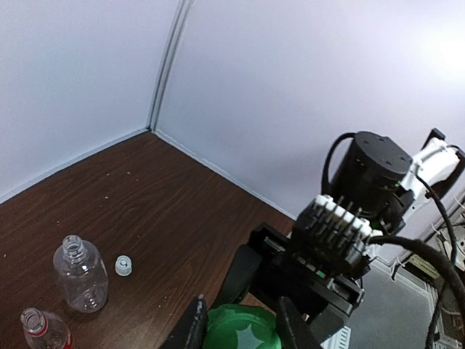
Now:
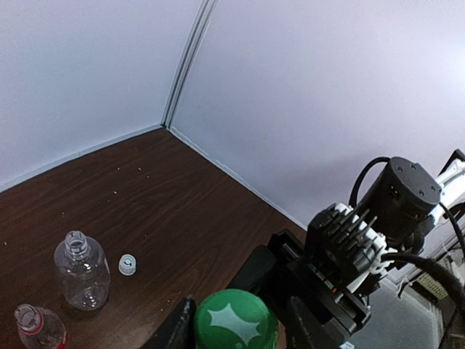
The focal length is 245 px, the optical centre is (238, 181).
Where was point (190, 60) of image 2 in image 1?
[170, 63]
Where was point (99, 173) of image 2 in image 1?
[89, 180]
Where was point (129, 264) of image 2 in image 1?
[125, 264]
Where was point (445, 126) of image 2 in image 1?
[424, 108]
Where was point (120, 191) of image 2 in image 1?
[112, 196]
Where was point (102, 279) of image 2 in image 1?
[100, 280]
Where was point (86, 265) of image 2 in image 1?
[83, 267]
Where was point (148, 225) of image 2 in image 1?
[141, 226]
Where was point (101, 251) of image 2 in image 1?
[97, 253]
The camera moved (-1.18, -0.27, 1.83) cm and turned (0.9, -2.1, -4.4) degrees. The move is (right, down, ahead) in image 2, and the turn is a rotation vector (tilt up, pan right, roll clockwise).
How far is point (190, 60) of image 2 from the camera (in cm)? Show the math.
Same point in image 1: (170, 63)
Lens distortion: too large to triangulate
Depth by eye ~ 72.9 cm
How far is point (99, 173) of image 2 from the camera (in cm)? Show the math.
Same point in image 1: (89, 180)
Lens distortion: too large to triangulate
Depth by eye ~ 54.1 cm
